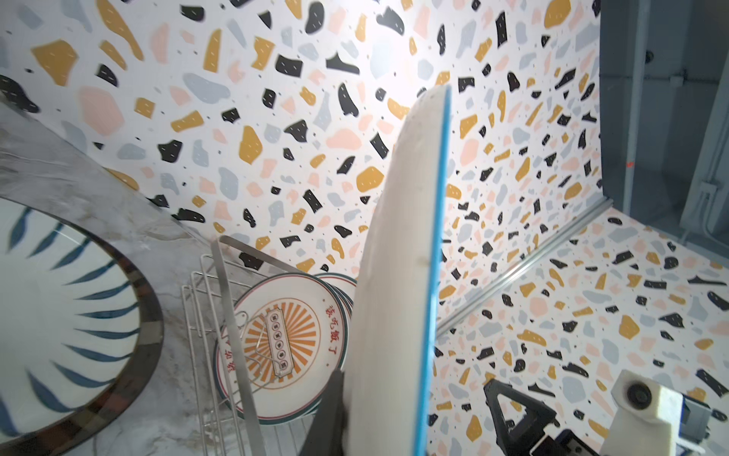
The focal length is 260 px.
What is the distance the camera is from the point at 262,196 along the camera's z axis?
20.84 inches

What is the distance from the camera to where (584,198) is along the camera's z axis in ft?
2.825

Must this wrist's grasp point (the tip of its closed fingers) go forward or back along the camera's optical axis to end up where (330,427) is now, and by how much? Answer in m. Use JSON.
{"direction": "back", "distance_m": 0.028}

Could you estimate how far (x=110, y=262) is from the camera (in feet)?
0.924

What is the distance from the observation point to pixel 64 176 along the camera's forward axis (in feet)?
1.104

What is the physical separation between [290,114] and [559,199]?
858mm

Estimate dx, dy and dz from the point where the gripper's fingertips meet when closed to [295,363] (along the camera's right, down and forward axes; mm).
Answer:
(-84, 99, 239)

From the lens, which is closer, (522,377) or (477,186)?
(477,186)

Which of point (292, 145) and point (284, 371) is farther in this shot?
point (292, 145)

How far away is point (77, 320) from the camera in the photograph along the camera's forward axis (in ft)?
0.766

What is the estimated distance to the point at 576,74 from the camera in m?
0.617

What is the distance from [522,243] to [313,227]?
724 millimetres

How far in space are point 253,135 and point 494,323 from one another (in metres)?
0.905

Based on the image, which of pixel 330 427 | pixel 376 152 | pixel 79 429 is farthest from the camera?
pixel 376 152

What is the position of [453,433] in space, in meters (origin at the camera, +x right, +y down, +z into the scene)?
(0.286, 0.549, 0.776)

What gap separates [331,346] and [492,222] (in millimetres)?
658

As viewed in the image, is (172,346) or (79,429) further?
(172,346)

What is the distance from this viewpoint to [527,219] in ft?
2.718

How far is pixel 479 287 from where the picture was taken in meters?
0.930

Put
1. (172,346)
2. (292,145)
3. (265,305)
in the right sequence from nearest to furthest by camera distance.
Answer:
(172,346), (265,305), (292,145)

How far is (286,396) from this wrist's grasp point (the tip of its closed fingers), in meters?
0.267

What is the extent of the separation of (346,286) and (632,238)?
96.3 centimetres

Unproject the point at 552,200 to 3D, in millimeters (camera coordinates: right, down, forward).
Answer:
(618, -121, 819)

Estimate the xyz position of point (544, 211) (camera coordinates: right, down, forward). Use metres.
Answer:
(0.603, -0.089, 0.832)

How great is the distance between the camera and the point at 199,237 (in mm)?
516

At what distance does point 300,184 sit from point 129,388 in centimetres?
39.8

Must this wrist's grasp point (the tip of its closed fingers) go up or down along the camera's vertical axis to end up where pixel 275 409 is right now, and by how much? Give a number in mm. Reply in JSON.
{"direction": "down", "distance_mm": 137}
